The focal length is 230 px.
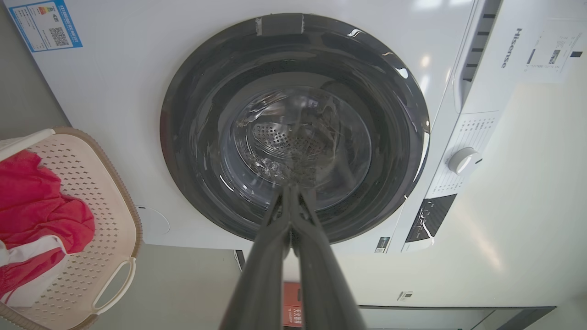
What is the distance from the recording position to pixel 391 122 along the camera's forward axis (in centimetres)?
37.0

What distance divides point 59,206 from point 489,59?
2.518ft

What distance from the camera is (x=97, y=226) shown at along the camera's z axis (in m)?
0.457

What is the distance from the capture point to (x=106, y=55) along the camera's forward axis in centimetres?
37.3

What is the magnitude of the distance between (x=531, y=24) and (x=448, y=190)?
319 mm

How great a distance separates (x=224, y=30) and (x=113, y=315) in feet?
2.383

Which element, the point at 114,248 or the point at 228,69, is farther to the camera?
the point at 114,248

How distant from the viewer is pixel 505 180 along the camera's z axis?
484mm

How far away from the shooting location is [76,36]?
36.0cm

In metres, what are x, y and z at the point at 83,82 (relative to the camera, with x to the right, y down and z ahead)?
(-0.386, -0.141, 0.404)

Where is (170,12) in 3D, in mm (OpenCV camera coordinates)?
(-180, -218, 329)

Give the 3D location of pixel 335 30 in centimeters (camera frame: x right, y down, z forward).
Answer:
(6.0, -17.1, 29.9)

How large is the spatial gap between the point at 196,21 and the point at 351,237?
52.0cm

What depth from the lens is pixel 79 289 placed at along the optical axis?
0.401 m

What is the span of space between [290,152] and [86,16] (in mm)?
419

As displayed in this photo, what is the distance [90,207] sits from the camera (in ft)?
1.441

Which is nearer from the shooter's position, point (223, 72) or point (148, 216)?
point (223, 72)

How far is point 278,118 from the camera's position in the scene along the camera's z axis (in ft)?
1.484

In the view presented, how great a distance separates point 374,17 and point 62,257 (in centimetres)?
62.1

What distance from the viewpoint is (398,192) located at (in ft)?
1.442

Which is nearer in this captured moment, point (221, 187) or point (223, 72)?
point (223, 72)
